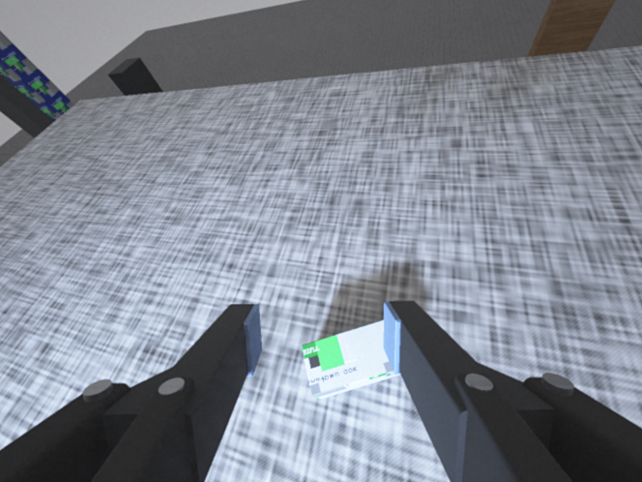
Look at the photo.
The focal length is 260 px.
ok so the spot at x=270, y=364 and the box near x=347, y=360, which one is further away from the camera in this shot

spot at x=270, y=364

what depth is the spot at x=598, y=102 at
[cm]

33.1

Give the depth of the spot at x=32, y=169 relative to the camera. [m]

0.531

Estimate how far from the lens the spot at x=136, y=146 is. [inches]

19.6

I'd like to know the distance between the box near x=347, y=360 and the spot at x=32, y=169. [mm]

757

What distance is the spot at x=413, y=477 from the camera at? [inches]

7.2

